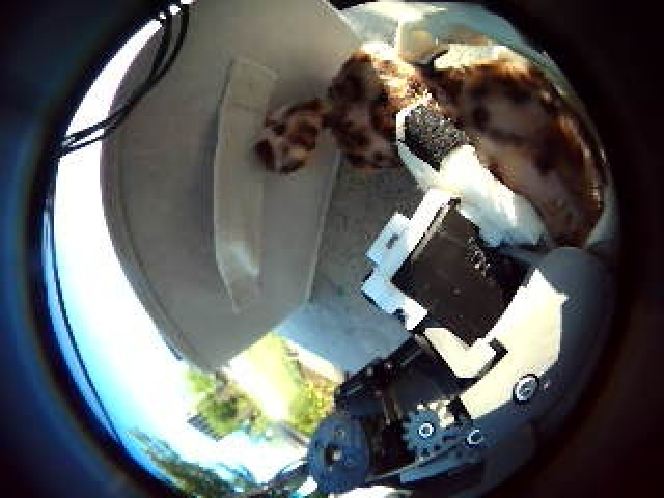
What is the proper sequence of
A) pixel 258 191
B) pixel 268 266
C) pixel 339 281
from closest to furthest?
pixel 258 191 → pixel 268 266 → pixel 339 281

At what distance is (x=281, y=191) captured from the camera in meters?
0.097

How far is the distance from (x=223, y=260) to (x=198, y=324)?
57 mm

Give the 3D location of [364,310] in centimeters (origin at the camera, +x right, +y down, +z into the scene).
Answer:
(3.9, 7.8, 18.0)

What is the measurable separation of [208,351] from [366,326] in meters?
0.175

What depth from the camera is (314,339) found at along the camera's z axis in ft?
0.904

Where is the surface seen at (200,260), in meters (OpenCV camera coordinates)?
(-0.067, 0.008, 0.066)

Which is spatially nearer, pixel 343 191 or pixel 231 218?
pixel 231 218

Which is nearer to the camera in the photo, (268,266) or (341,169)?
(268,266)

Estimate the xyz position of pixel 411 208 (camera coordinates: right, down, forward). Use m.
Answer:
(0.065, -0.030, 0.118)

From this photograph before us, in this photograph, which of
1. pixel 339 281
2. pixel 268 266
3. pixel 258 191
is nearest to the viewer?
pixel 258 191

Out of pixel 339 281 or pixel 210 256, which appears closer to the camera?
pixel 210 256

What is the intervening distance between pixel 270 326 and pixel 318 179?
16.7 centimetres

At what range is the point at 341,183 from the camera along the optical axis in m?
0.144

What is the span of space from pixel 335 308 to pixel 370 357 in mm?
105

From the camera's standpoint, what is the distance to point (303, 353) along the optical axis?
157.5 cm

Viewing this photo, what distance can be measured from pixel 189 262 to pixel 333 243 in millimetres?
133

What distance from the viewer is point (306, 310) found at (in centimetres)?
24.9

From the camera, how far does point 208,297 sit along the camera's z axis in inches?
3.05

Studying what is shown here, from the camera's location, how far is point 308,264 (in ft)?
0.583

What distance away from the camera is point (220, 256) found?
0.061 meters

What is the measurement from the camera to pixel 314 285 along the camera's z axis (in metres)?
0.213
